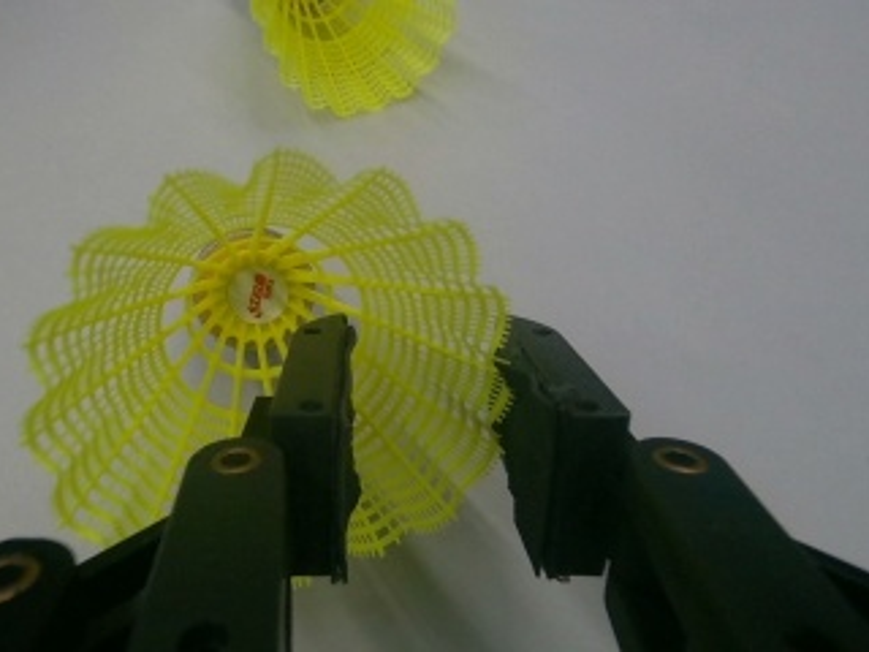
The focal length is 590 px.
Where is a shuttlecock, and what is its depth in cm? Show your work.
Position in the image: (357, 47)
Edges: (278, 58), (438, 58)
Size in the image = 438 - 278 = 160 px
Real size ≈ 5.3 cm
Distance = focal length × real size / size in the image = 590 × 5.3 / 160 = 19.5 cm
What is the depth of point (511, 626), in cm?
10.6
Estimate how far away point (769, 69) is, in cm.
20.9
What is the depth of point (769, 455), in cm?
12.4
